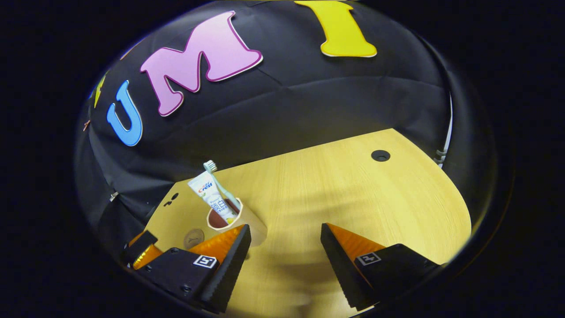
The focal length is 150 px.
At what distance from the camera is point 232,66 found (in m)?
0.257

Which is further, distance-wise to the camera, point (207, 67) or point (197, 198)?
point (197, 198)

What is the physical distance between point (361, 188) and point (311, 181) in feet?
0.406

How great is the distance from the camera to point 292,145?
0.464 metres

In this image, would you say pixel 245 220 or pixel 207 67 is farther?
pixel 207 67

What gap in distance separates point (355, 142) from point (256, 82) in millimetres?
349

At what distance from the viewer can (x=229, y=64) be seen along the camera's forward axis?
251mm

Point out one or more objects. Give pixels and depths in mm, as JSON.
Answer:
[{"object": "coaster", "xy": [193, 239], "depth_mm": 286}]

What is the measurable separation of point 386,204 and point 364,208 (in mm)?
48

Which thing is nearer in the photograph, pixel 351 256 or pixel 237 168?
pixel 351 256

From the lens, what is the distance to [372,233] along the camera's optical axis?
173mm

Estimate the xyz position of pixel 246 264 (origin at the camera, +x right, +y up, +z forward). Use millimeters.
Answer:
(-70, -220, 199)

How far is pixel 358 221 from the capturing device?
20.7 centimetres

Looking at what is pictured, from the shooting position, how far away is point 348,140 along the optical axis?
16.82 inches

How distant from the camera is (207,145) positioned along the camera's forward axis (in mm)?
447

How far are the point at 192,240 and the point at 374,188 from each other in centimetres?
48.8

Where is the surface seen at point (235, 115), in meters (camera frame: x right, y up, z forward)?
(-0.134, 0.152, 0.367)

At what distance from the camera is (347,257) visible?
0.070m
